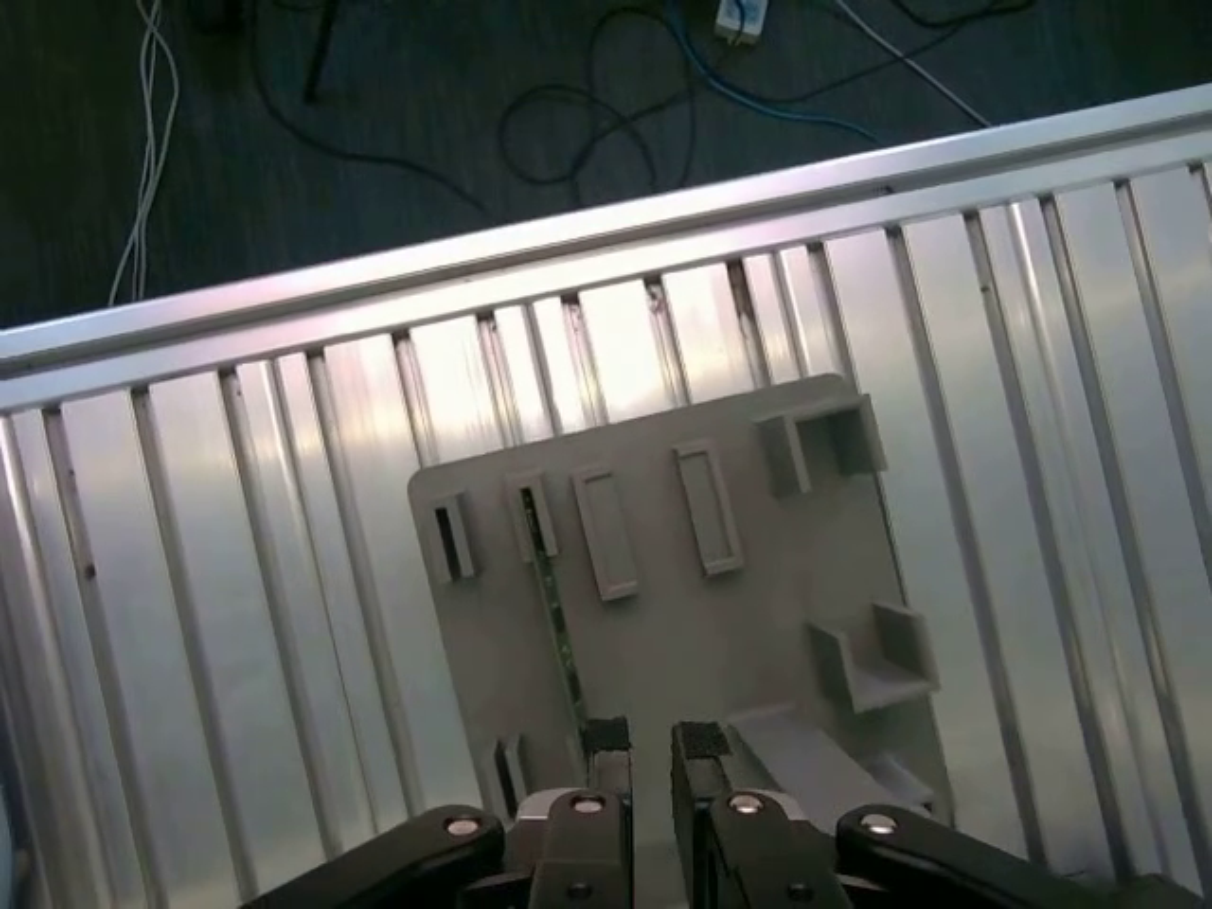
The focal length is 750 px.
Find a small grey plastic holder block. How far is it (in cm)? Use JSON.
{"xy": [898, 673], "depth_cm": 32.1}
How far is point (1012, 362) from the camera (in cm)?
36.0
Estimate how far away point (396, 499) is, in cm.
34.1
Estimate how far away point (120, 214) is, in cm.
114.4
